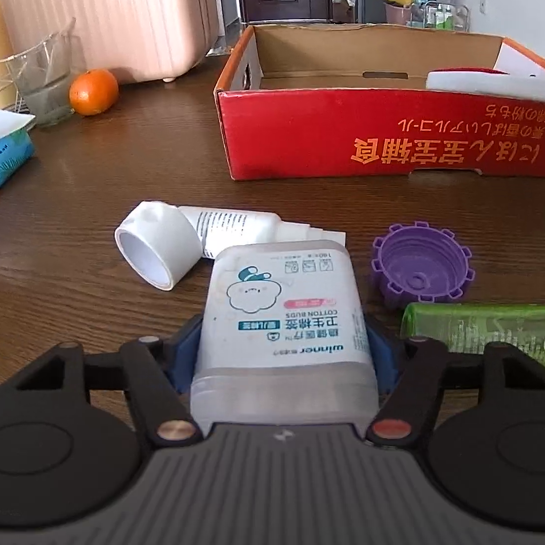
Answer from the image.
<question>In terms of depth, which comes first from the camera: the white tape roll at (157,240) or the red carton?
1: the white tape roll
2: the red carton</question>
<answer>1</answer>
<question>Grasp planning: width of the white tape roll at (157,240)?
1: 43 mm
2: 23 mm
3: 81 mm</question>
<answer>1</answer>
